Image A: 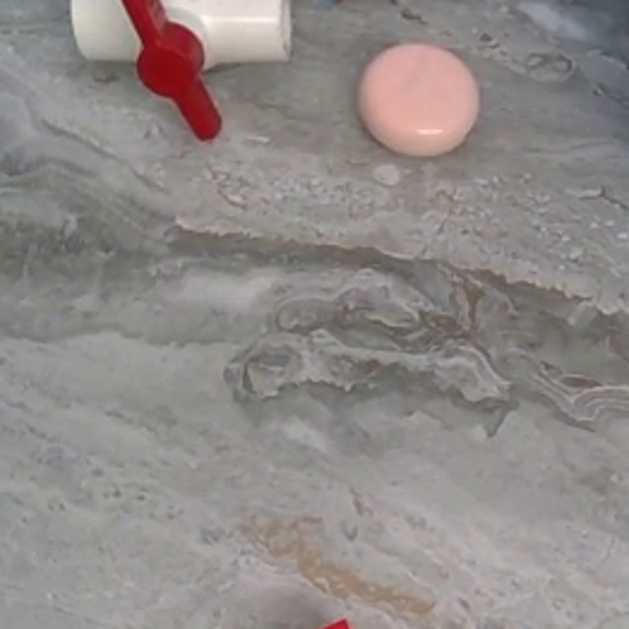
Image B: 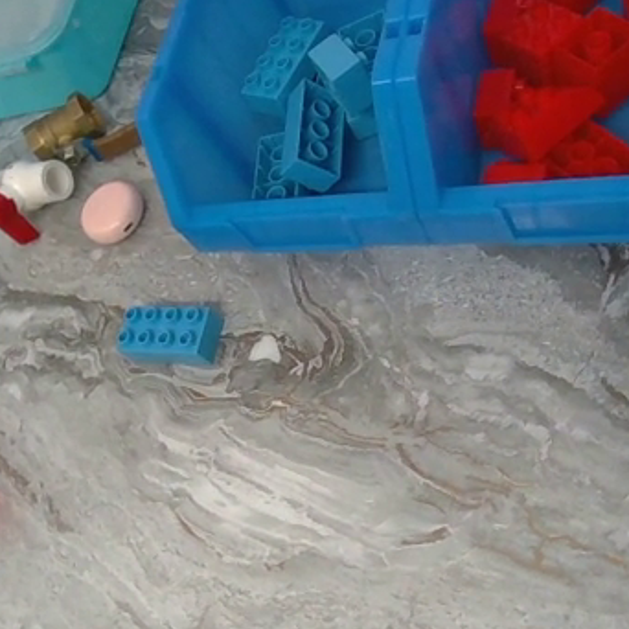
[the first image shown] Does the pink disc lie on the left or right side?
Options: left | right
right
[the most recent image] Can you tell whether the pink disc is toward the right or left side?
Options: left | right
left
